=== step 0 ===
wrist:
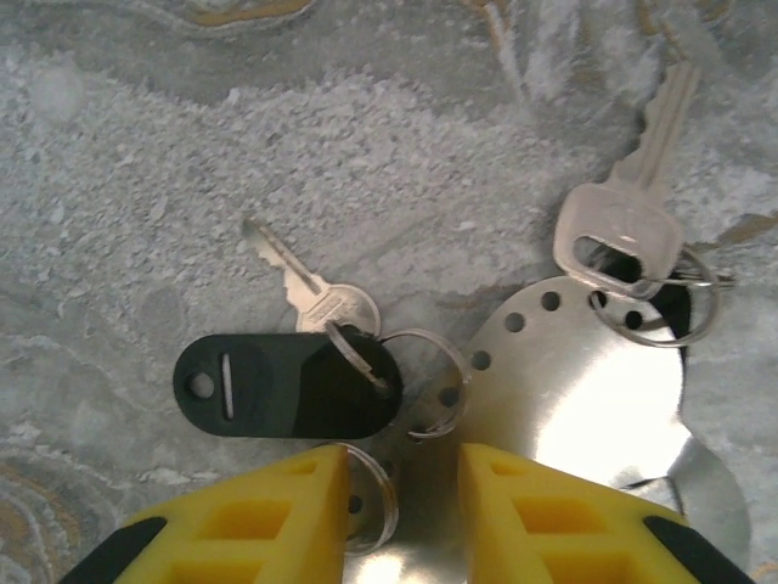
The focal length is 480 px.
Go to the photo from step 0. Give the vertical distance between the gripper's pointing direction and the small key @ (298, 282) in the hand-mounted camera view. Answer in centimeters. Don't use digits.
up three centimetres

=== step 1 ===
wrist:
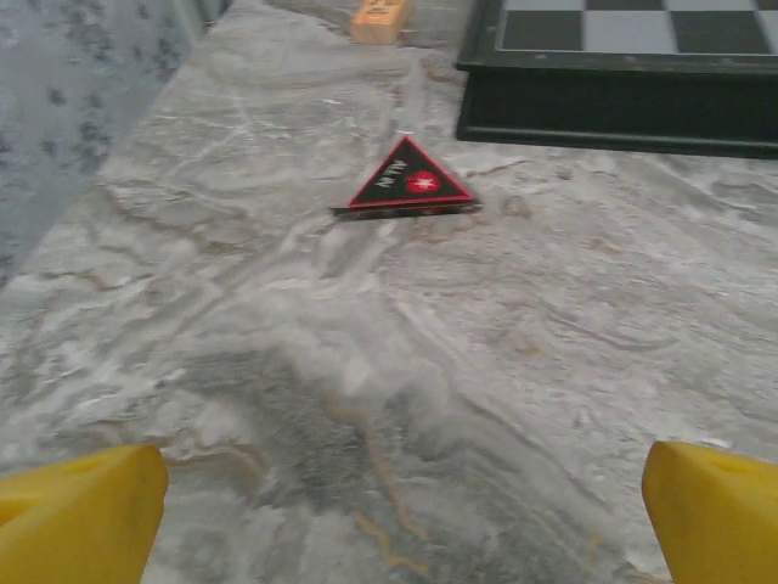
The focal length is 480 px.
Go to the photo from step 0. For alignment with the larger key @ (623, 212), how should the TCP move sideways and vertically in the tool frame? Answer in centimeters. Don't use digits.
right five centimetres, up four centimetres

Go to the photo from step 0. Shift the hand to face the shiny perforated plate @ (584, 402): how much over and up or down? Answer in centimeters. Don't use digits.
right four centimetres, up one centimetre

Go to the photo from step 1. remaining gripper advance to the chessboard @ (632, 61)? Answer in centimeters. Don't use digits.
seventeen centimetres

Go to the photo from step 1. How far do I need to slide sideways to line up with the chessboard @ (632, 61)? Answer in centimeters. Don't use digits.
right eleven centimetres

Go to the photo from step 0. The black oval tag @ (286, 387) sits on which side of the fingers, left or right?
left

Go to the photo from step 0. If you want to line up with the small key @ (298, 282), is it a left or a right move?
left

